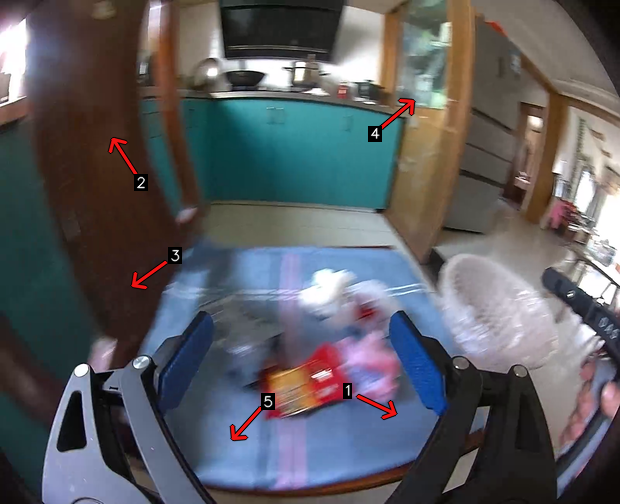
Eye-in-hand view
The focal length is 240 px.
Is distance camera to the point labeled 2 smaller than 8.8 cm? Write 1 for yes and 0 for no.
0
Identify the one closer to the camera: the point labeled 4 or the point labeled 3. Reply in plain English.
It's the point labeled 3.
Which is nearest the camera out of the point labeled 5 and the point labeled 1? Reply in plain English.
Should be the point labeled 5.
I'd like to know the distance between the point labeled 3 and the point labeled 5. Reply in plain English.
It comes to 18.0 cm.
